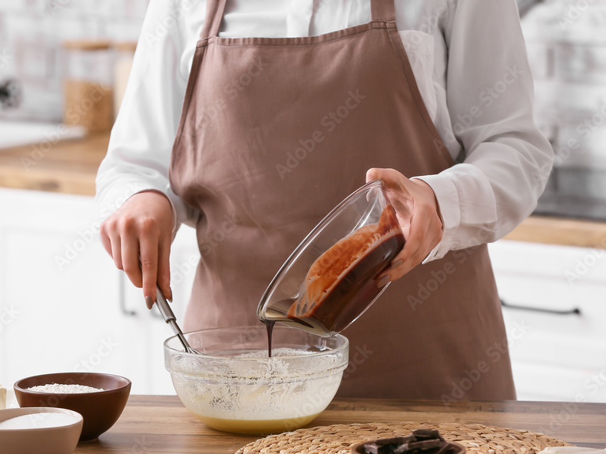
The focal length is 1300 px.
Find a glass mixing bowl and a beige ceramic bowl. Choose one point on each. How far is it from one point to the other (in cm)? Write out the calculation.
Glass mixing bowl: at (256, 376), depth ≈ 155.0 cm
Beige ceramic bowl: at (15, 442), depth ≈ 141.3 cm
Offset in the image plane ≈ 26.7 cm
Depth offset = 155.0 - 141.3 = 13.7 cm
Distance = √(offset in the image plane² + depth offset²) = √(26.7² + 13.7²) = 30.0 cm
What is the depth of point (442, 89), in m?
1.860
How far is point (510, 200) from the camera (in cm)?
177.3
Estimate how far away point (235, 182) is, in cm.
184.8
